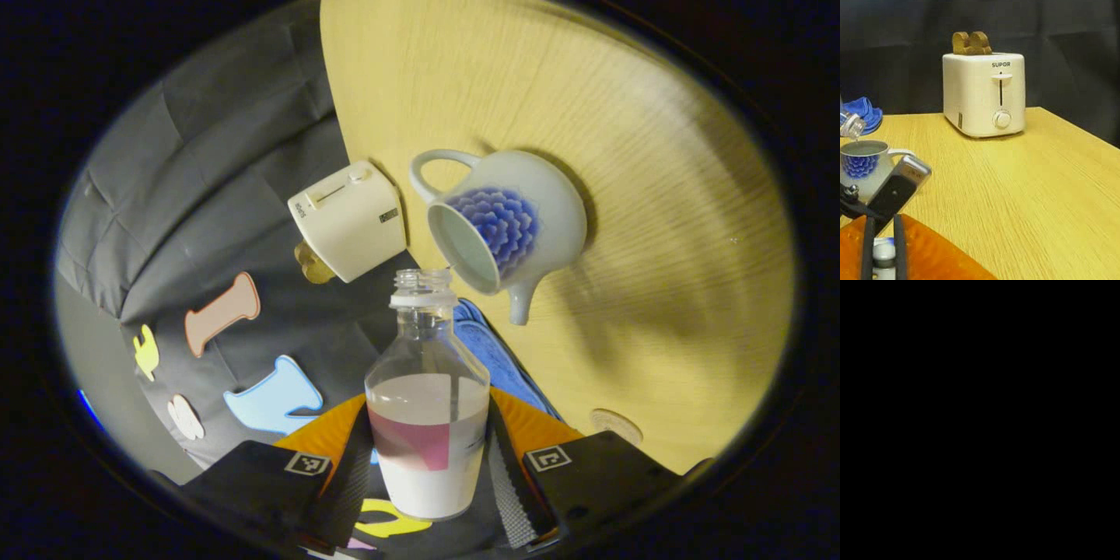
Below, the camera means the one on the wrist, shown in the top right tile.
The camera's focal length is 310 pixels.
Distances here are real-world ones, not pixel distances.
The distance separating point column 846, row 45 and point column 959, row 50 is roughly 28.0 cm.
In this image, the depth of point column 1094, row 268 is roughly 22.4 cm.
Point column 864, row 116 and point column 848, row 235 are 54.9 cm apart.
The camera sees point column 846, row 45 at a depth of 62.6 cm.
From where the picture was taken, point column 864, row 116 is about 61.8 cm away.
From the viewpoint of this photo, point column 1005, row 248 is 25.8 cm away.
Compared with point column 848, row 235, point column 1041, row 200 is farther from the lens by 22.4 cm.
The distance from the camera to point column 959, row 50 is 60.5 cm.
